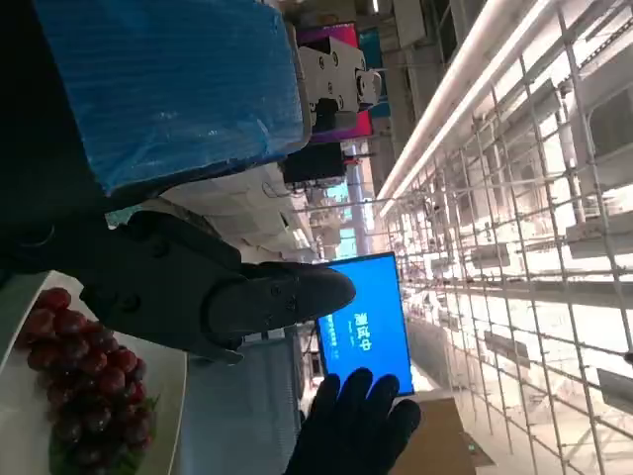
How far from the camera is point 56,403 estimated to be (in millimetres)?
285

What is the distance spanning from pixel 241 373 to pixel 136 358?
1.243m

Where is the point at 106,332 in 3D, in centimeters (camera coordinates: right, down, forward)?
(-16.3, 7.2, 30.0)

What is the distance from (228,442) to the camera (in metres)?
1.490

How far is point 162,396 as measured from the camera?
398 mm

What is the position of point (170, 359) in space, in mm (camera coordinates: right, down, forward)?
(-159, 132, 425)

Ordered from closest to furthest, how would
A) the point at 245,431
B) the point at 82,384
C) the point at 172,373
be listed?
the point at 82,384, the point at 172,373, the point at 245,431

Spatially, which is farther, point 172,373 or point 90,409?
point 172,373

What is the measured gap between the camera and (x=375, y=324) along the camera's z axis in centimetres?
150.5

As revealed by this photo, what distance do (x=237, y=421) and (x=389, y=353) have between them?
63.9 centimetres

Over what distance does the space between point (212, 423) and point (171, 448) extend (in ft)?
4.113

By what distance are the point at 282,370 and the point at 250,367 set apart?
0.403 feet

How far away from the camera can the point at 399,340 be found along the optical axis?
4.921 feet

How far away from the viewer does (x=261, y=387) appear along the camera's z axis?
1481 millimetres

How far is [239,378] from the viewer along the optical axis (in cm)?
148.9

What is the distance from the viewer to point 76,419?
0.955 feet
